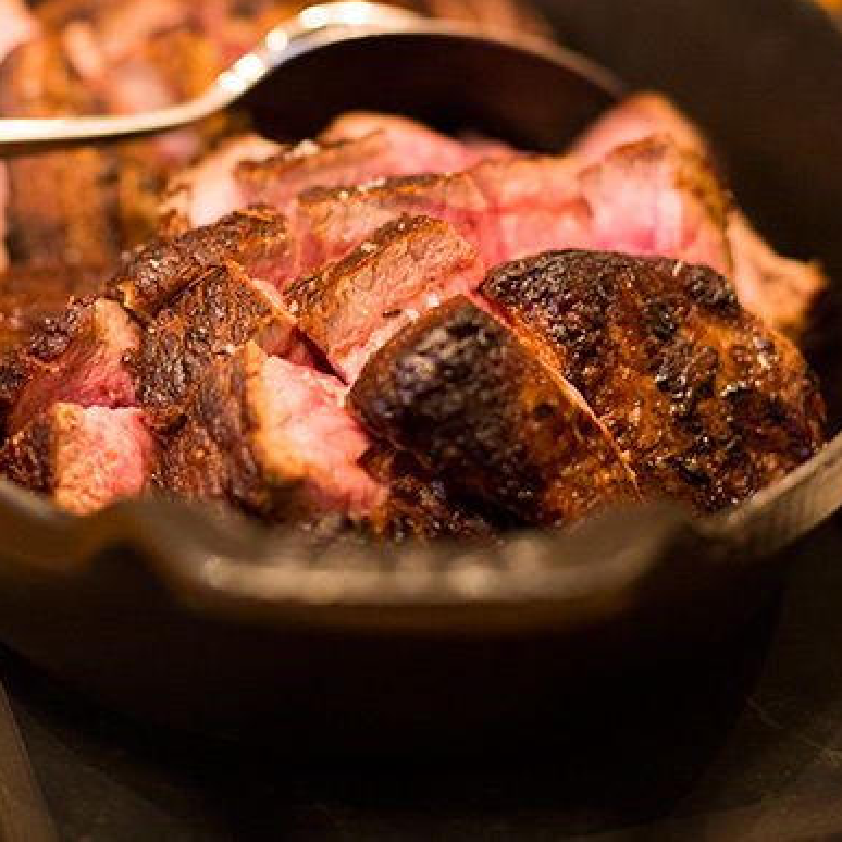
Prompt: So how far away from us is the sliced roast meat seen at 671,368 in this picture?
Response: ~38.9 cm.

